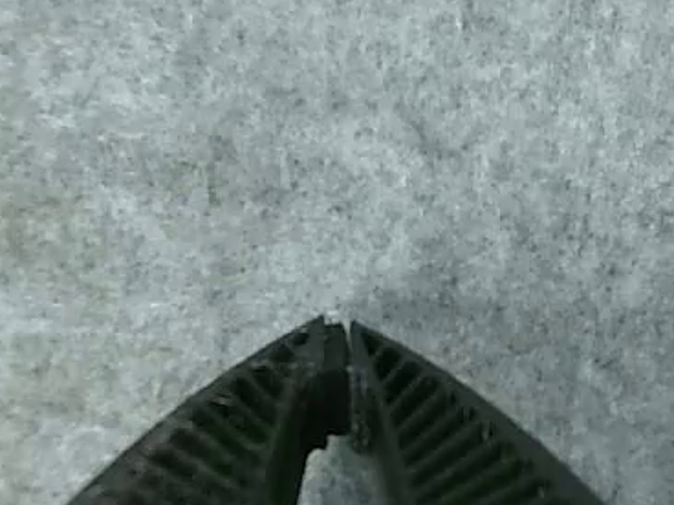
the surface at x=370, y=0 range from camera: 14 cm
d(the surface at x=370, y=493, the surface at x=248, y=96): 7 cm
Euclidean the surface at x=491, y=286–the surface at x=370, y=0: 5 cm
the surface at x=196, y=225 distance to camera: 14 cm
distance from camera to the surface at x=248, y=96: 14 cm
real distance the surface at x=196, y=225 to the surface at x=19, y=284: 3 cm
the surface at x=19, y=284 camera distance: 14 cm
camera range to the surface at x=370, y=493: 13 cm
